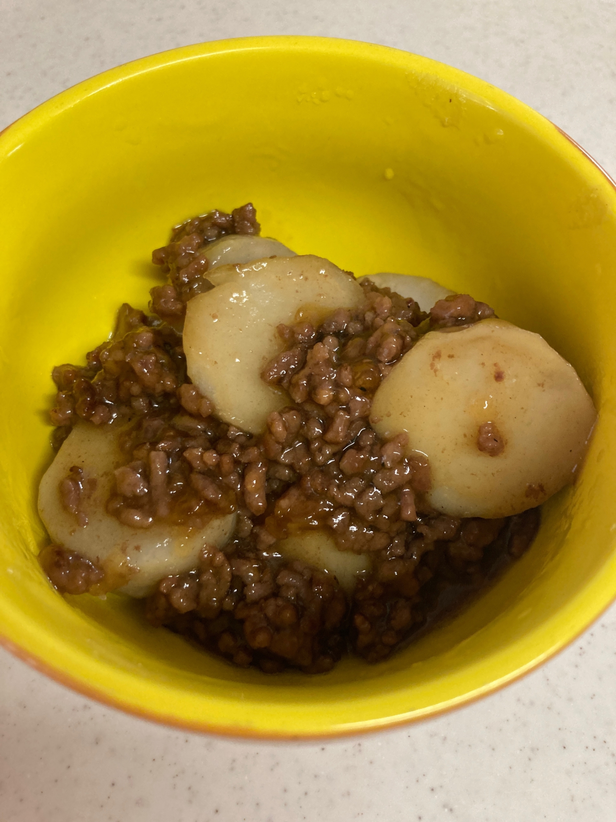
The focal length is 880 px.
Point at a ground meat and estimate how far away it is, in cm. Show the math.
Pixel: (279, 474)
Edges: (115, 334), (439, 610)
Span in pixels = sqrt((439 - 115)^2 + (610 - 334)^2) = 426 px
Real span: about 8.1 cm
Distance = focal length * real span / span in pixels = 880 * 8.1 / 426 = 16.7 cm
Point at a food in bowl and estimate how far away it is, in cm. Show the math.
Pixel: (301, 450)
Edges: (47, 471), (589, 430)
Span in pixels = sqrt((589 - 47)^2 + (471 - 430)^2) = 544 px
Real span: about 10.3 cm
Distance = focal length * real span / span in pixels = 880 * 10.3 / 544 = 16.7 cm
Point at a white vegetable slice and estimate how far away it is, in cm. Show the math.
Pixel: (488, 416)
Edges: (391, 371), (579, 460)
Span in pixels = sqrt((579 - 391)^2 + (460 - 371)^2) = 208 px
Real span: about 3.9 cm
Distance = focal length * real span / span in pixels = 880 * 3.9 / 208 = 16.5 cm
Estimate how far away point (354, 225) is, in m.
0.211
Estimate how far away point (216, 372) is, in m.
0.171
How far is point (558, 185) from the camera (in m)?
0.170
